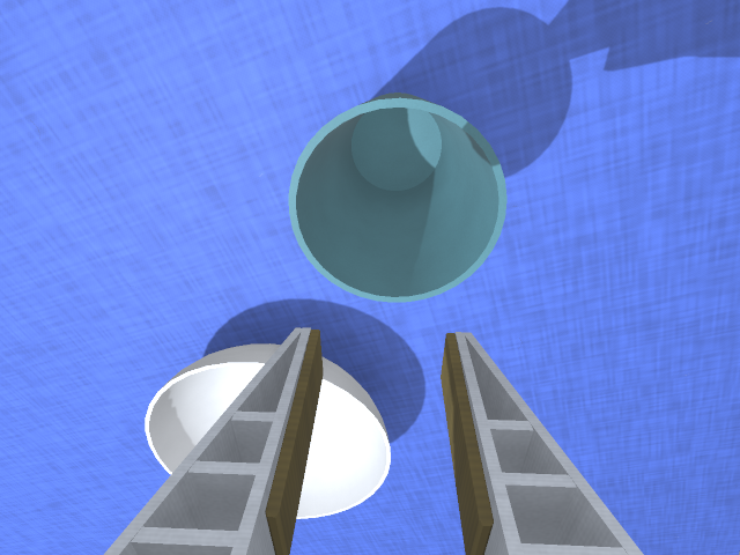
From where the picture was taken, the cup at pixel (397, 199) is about 0.254 m away.
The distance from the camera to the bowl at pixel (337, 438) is 0.380 m.
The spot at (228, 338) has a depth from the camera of 0.341 m.
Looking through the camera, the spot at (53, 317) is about 0.340 m away.
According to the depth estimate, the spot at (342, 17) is 0.219 m from the camera.
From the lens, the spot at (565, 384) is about 0.348 m away.
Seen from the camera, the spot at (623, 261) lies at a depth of 0.285 m.
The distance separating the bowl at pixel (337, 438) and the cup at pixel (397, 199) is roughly 0.236 m.
